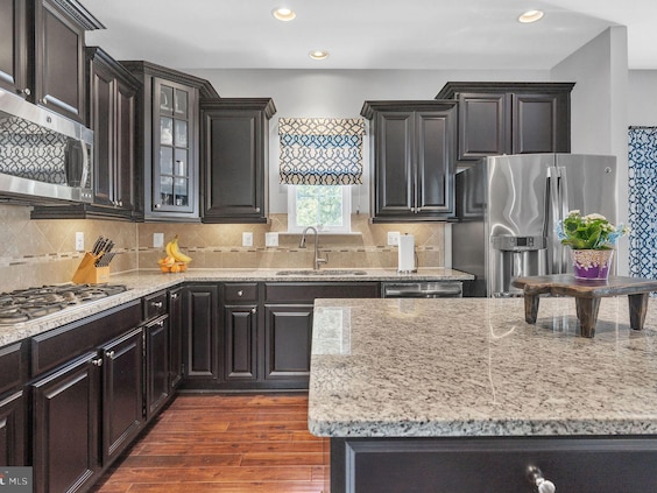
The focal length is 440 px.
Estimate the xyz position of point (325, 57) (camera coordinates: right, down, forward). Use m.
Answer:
(-0.03, -1.61, 3.75)

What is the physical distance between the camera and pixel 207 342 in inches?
131

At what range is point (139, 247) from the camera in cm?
390

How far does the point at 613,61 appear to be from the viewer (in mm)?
3236

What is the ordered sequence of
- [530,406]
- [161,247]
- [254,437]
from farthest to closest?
[161,247] → [254,437] → [530,406]

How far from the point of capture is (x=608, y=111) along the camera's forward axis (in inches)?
128

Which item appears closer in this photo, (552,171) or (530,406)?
(530,406)

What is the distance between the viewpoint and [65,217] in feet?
8.27

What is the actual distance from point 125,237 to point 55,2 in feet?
6.35

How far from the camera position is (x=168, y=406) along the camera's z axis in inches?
123

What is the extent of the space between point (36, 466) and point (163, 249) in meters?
2.52

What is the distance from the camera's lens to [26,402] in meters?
1.53

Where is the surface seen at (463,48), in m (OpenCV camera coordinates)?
(1.10, -1.62, 3.59)

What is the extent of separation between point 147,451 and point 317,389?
2.12 metres

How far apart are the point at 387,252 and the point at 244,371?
5.40 ft

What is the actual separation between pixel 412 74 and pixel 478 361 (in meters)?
3.61

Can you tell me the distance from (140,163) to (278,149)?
124cm

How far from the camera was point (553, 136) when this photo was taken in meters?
3.72

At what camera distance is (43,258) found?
8.58 ft

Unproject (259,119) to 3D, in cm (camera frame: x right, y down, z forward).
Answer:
(-57, -105, 363)

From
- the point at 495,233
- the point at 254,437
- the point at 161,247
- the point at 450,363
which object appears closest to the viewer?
the point at 450,363

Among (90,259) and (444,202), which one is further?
(444,202)

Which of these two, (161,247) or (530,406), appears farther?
(161,247)
